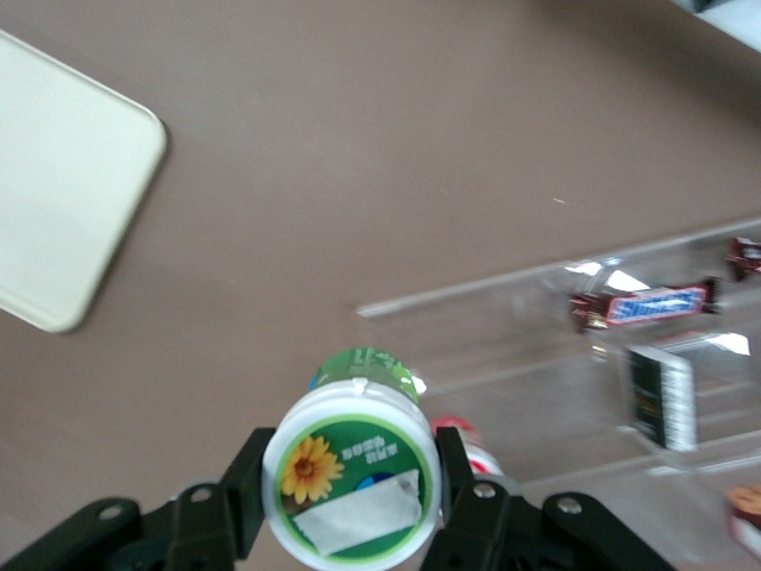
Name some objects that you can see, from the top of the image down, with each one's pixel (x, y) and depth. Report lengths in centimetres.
white rectangular tray: [77, 156]; 49.3 cm
dark green box: [661, 380]; 35.7 cm
clear plastic tray: [552, 402]; 49.9 cm

